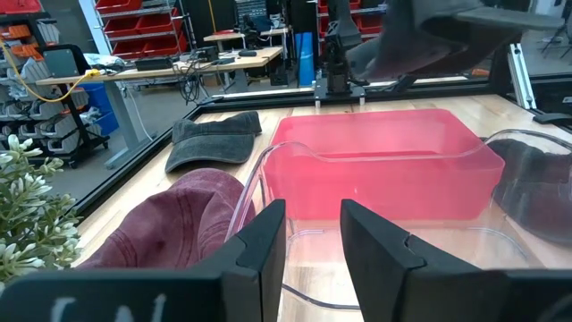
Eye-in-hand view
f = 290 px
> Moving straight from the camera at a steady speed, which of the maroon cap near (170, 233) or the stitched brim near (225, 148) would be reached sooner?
The maroon cap
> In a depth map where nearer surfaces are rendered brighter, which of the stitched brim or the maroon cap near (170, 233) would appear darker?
The stitched brim
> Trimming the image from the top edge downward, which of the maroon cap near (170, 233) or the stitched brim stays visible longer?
The maroon cap
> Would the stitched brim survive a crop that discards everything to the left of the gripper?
No
